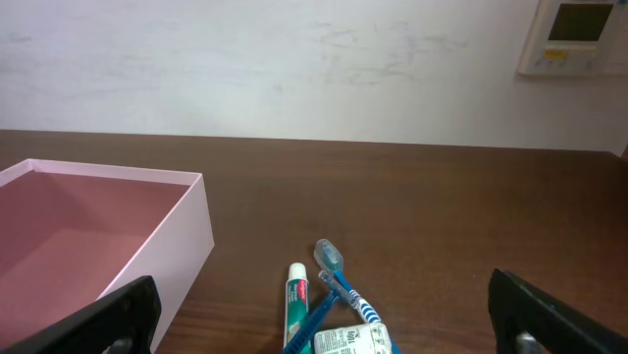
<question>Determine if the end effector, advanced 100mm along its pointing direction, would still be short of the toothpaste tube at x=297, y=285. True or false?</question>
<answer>true</answer>
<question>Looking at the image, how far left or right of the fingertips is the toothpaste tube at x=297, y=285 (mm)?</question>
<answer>left: 13mm</answer>
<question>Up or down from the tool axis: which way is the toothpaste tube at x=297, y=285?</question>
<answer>down</answer>
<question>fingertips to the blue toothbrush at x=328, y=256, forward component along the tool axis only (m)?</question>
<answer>0.187m</answer>
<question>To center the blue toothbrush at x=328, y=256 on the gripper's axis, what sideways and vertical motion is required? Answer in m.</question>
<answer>right: 0.016m, then down: 0.135m</answer>
